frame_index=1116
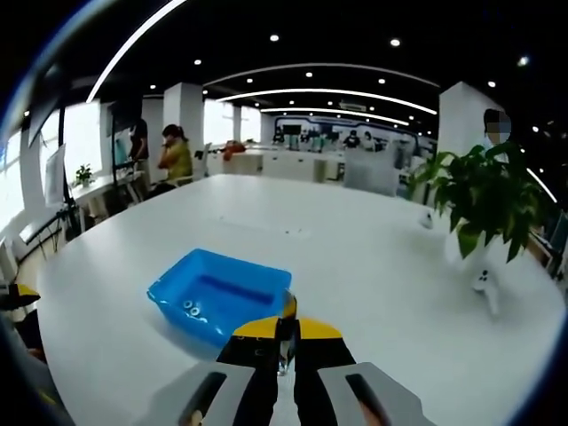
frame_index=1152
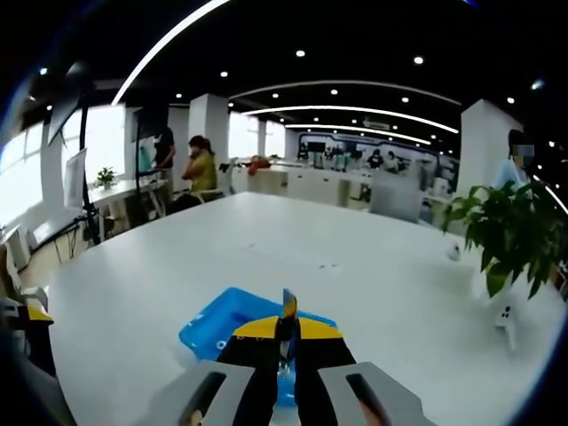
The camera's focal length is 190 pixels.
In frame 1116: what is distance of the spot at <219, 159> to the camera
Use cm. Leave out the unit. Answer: 293.0
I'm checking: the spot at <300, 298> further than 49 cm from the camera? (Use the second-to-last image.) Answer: nope
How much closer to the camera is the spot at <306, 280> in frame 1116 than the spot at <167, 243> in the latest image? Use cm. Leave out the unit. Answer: 17.3
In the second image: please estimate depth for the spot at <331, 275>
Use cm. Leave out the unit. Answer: 40.0
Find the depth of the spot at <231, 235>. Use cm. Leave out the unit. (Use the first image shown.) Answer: 43.2
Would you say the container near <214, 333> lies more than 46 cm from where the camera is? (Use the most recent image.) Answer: nope
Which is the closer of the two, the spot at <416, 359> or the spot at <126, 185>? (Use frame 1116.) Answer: spot at <416, 359>
